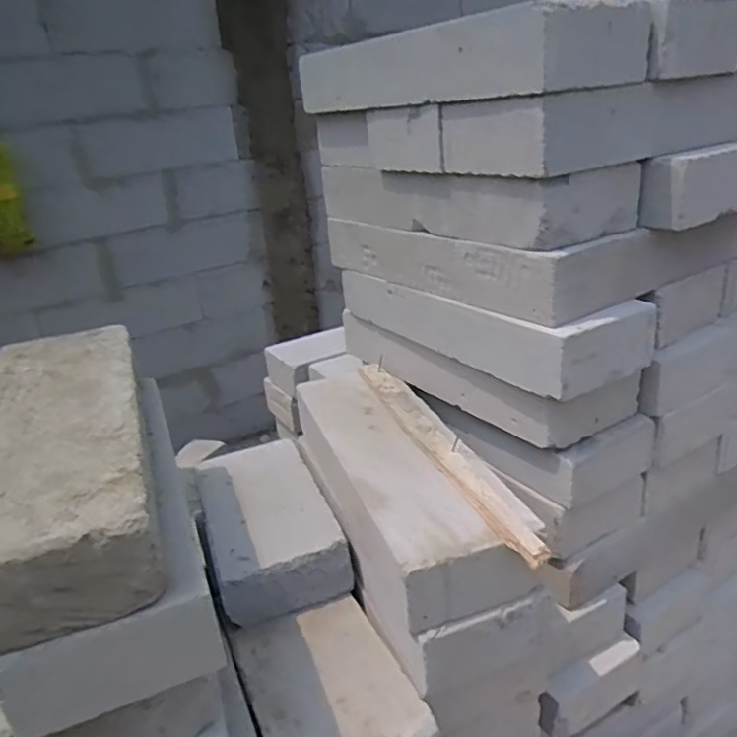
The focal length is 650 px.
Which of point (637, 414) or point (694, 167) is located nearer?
point (694, 167)

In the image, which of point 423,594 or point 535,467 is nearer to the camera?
point 423,594

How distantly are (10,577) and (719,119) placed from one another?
42.21 inches

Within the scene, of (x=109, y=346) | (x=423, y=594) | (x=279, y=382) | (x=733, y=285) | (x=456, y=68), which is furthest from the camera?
(x=279, y=382)

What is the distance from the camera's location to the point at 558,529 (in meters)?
1.024

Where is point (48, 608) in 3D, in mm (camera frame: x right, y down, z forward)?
(-286, 215, 579)

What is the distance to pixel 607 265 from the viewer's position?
912 millimetres

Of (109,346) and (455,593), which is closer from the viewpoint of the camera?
(455,593)

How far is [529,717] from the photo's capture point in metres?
0.950

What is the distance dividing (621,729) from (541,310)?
909mm

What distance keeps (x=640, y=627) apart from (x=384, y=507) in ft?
2.053

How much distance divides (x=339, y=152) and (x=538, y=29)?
548 millimetres

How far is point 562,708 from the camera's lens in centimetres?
106.1

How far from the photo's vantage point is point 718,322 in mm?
1144

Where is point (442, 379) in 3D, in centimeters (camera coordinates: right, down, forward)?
(13.4, 2.0, 116.2)

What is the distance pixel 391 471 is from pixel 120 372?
416mm

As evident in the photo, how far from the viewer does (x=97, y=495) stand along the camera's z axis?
0.623 meters

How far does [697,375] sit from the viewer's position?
1.082 metres

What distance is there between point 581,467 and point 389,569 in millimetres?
334

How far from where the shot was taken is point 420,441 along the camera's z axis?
1.029 m

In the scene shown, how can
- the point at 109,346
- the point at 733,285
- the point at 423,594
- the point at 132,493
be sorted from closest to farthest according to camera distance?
the point at 132,493 < the point at 423,594 < the point at 109,346 < the point at 733,285

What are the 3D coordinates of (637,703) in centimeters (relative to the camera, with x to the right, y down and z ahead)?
(50.8, 63.1, 121.9)

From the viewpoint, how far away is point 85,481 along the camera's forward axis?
0.649 meters
